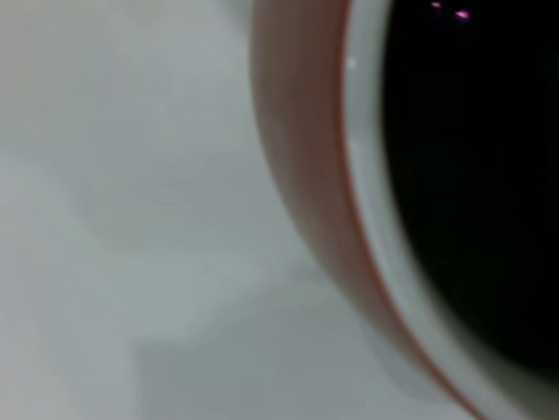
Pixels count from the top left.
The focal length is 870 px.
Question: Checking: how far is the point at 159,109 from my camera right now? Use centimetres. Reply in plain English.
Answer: The point at 159,109 lies at roughly 16.2 centimetres from the camera.

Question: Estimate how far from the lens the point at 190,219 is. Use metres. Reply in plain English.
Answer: From the lens, the point at 190,219 is about 0.166 metres away.

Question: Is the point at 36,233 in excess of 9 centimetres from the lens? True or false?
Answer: true

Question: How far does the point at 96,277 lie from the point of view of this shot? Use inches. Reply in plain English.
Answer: The distance from the camera to the point at 96,277 is 6.6 inches.

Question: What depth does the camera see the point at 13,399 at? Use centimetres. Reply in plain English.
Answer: The depth of the point at 13,399 is 17.3 centimetres.

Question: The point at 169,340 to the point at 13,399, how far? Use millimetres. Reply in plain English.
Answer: The point at 169,340 and the point at 13,399 are 34 millimetres apart.

